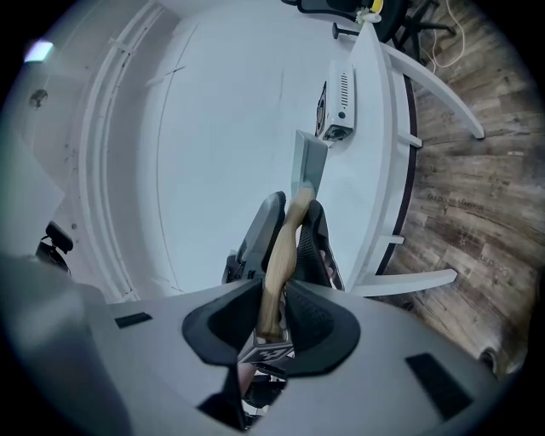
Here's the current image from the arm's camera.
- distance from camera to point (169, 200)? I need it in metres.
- Approx. 1.052 metres.
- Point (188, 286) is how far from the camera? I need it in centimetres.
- Approx. 135.9 centimetres.
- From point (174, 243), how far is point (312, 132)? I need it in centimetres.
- Approx. 164.2 centimetres.
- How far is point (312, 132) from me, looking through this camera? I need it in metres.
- Approx. 0.722 metres.
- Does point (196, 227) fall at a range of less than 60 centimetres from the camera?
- No.
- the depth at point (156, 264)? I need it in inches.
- Approx. 54.1 inches.
